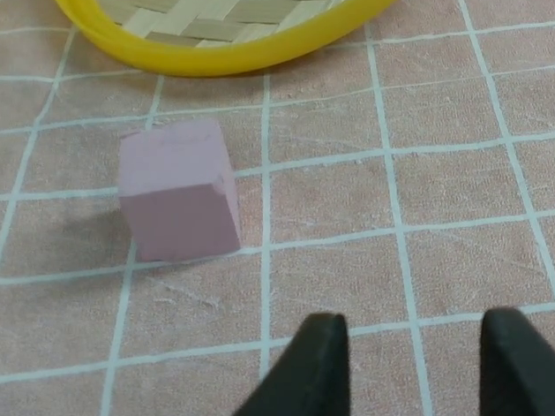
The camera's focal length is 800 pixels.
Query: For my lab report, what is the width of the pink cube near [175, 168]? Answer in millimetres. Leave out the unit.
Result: 37
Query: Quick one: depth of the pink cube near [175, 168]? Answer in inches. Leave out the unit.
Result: 11
